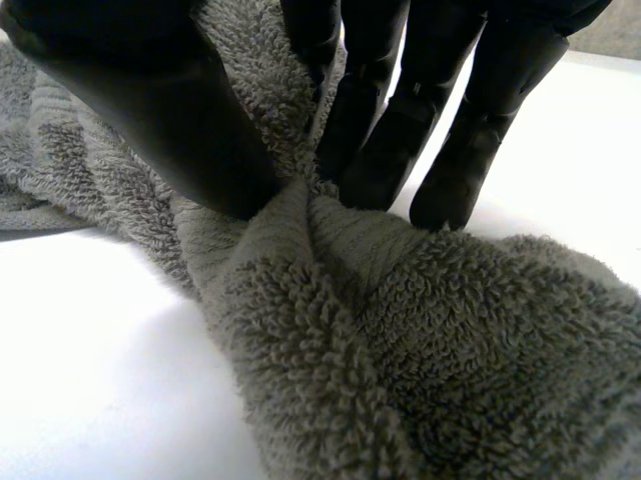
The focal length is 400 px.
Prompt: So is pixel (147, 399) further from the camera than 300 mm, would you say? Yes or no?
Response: no

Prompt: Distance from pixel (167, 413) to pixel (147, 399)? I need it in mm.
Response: 10 mm

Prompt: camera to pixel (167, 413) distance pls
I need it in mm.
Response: 131 mm

